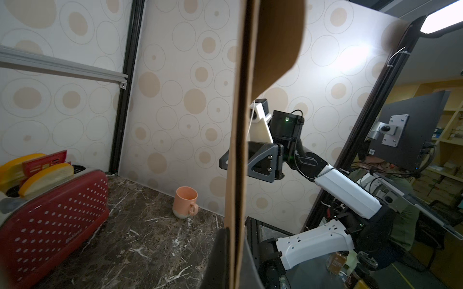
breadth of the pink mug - 9.5 centimetres
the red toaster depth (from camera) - 34.1 centimetres
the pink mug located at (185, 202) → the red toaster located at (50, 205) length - 37.1 centimetres
